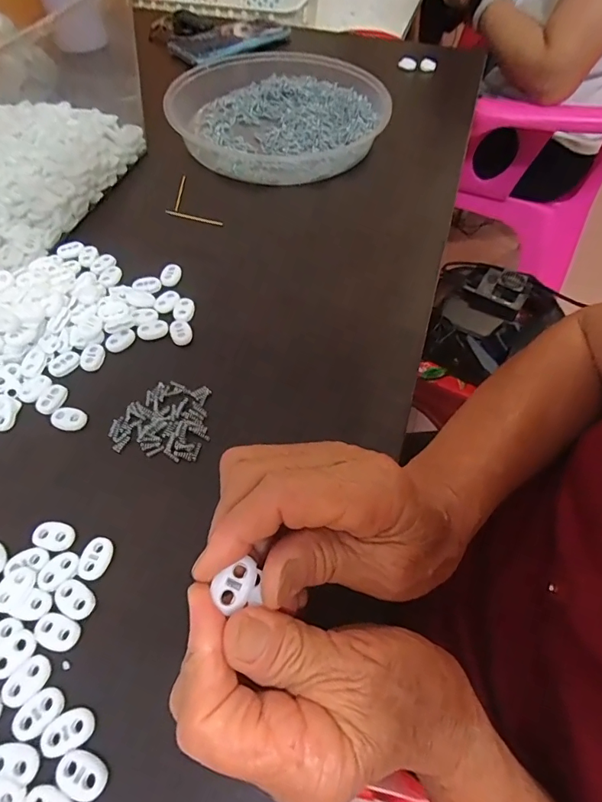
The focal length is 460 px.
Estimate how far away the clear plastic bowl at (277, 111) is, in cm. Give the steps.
Edge pixels: (163, 109), (392, 109)
Real size ≈ 25.4 cm
Size in pixels = 392 - 163 = 229 px
Depth = focal length * real size / size in pixels = 460 * 25.4 / 229 = 51.0 cm
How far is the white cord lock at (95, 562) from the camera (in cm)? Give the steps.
Edge pixels: (106, 538), (85, 580)
Real size ≈ 2.6 cm
Size in pixels = sqrt((106 - 85)^2 + (580 - 538)^2) = 47 px
Depth = focal length * real size / size in pixels = 460 * 2.6 / 47 = 25.4 cm
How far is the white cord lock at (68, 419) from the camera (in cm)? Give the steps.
Edge pixels: (50, 416), (87, 422)
Real size ≈ 2.4 cm
Size in pixels = sqrt((87 - 50)^2 + (422 - 416)^2) = 37 px
Depth = focal length * real size / size in pixels = 460 * 2.4 / 37 = 29.8 cm
